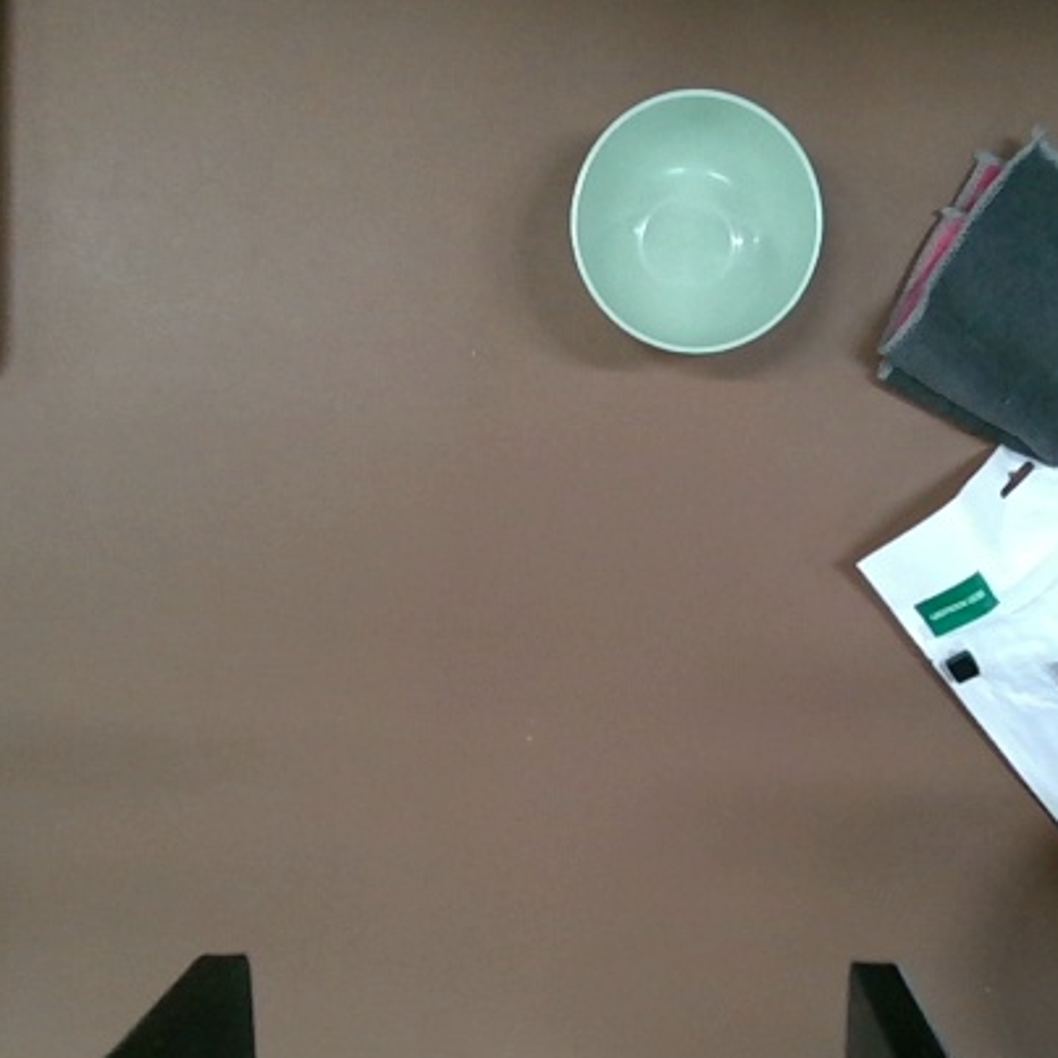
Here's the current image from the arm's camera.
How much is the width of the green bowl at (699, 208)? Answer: 0.120m
